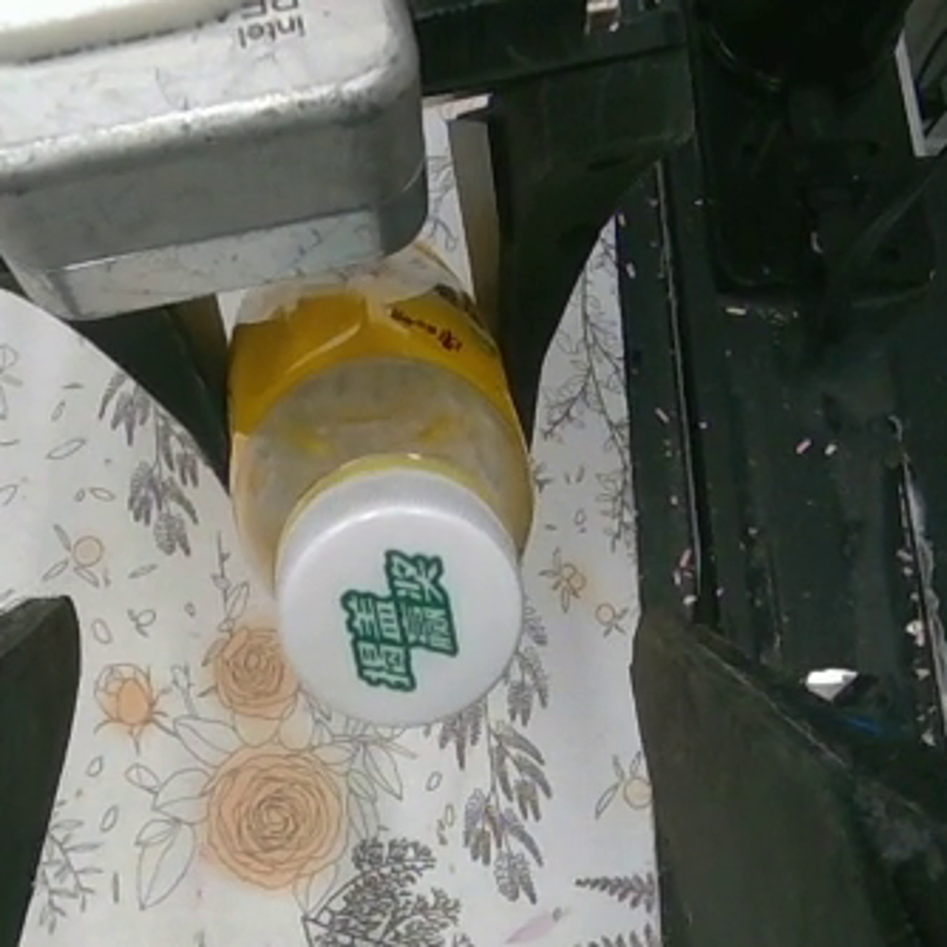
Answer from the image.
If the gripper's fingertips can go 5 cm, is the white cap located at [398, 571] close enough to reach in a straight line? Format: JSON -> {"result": true}
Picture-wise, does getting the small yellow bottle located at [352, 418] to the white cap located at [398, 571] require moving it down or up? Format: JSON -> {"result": "down"}
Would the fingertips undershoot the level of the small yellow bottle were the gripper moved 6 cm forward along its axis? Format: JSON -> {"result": false}
